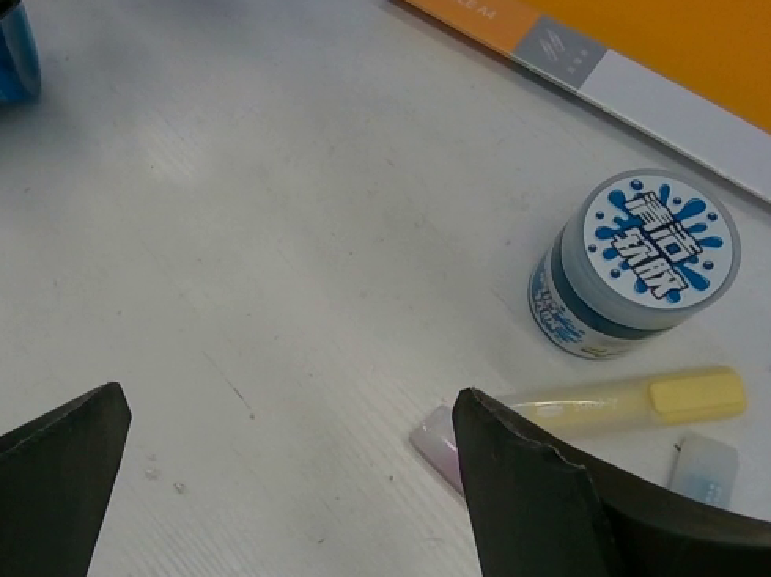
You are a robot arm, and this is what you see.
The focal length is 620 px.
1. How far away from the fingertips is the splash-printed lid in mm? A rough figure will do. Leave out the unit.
175
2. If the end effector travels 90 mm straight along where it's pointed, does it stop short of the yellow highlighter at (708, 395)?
No
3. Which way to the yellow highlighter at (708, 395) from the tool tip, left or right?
right
